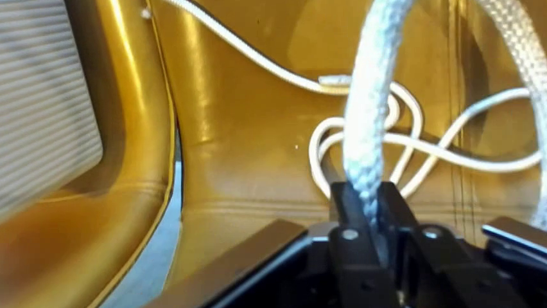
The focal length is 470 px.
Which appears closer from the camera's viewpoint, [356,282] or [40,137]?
[356,282]

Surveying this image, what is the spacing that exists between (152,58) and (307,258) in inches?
11.43

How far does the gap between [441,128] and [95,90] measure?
10.81 inches

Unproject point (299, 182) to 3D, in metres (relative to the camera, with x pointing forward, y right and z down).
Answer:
(0.359, 0.020, 0.022)

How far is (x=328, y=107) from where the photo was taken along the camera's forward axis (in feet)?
1.138

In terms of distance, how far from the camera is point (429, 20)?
0.309 metres

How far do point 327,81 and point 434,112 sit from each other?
7.7 cm

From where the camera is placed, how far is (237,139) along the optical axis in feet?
1.224

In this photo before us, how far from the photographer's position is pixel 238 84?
1.189 ft

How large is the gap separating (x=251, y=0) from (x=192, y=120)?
0.105 m

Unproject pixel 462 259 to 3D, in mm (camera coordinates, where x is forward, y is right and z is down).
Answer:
(111, 45, 25)

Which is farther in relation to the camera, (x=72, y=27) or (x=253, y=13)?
(x=72, y=27)

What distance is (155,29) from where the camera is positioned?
1.214ft

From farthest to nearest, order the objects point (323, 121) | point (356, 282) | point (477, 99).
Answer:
point (323, 121) → point (477, 99) → point (356, 282)

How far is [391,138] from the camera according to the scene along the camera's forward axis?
333mm

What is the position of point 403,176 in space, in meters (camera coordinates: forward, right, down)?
(0.341, 0.095, 0.016)

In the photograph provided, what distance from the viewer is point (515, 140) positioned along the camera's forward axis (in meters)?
0.313

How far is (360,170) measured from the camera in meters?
0.158

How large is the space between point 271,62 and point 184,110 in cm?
8.5

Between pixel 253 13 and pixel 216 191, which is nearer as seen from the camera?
pixel 253 13

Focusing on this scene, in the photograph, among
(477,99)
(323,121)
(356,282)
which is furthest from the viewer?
(323,121)

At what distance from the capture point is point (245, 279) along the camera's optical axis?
106 mm

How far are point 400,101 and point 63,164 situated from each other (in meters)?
0.256
